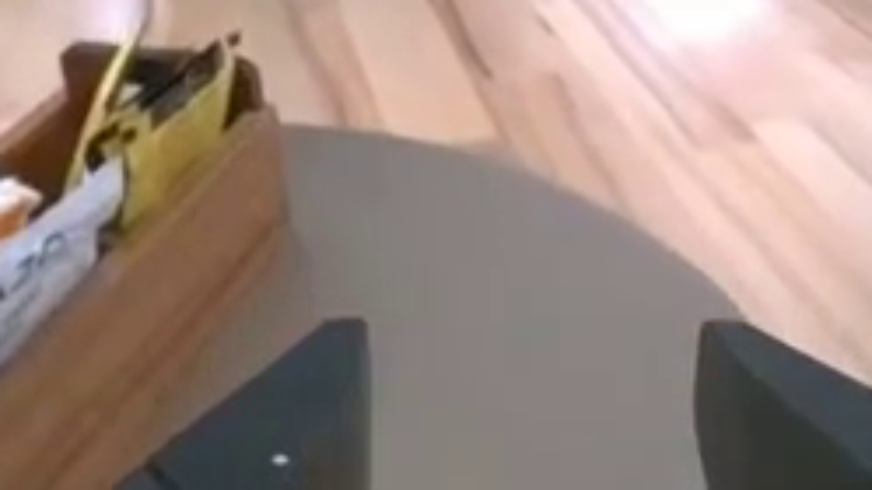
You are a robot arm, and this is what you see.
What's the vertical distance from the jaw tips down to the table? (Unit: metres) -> 0.146
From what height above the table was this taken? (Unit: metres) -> 0.218
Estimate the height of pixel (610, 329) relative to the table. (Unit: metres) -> 0.000
